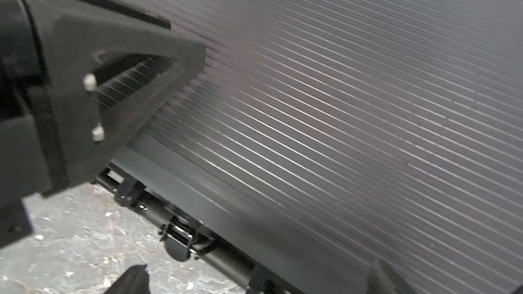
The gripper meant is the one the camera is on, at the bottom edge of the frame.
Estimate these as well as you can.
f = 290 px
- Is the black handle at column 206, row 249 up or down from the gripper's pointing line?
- Down
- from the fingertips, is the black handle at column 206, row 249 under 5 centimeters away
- No
